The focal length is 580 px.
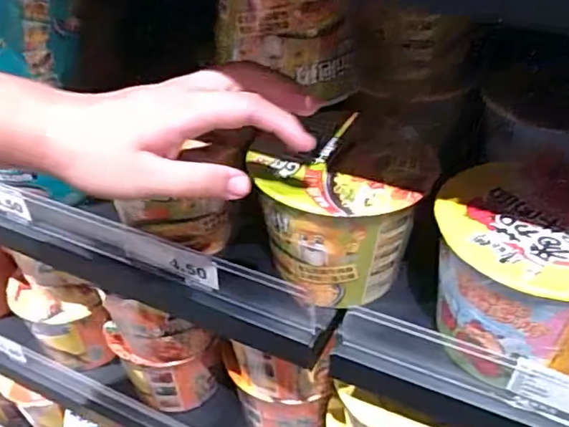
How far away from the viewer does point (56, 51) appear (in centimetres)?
47.4

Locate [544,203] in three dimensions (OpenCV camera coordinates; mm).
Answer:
(167, -6, 370)

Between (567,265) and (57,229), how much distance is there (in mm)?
415

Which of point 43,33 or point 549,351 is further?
point 43,33

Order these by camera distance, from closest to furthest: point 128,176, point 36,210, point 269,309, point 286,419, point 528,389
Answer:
point 128,176 → point 528,389 → point 269,309 → point 36,210 → point 286,419

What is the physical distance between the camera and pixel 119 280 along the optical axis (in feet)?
1.61

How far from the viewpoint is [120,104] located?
0.34 m

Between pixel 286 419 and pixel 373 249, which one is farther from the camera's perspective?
pixel 286 419

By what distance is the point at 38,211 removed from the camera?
52.3 centimetres

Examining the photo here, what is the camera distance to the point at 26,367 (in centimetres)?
73.6

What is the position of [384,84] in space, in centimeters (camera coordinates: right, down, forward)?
(8.7, -11.3, 50.2)

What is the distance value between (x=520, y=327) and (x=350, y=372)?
0.13m

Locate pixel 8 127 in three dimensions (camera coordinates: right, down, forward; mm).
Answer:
(-157, -49, 327)

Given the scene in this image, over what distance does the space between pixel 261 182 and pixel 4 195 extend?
0.28 m

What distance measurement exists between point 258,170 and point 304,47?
112 mm

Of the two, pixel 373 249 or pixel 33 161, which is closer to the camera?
pixel 33 161

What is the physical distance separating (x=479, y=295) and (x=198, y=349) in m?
0.34

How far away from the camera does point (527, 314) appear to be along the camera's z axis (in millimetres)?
329

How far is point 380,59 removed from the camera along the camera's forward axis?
0.50 m

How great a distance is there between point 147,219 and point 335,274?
157 mm

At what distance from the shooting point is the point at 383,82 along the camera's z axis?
1.649 feet

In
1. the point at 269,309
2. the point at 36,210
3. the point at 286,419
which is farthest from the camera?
the point at 286,419

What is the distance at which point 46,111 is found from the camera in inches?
13.12
